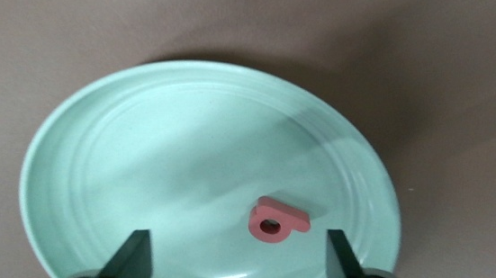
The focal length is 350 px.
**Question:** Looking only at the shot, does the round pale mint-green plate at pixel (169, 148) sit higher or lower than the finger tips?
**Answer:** higher

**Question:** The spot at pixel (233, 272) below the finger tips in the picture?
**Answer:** yes

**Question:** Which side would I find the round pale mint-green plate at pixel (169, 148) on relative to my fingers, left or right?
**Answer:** left

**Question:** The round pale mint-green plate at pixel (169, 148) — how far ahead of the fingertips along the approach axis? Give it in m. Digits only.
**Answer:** 0.026

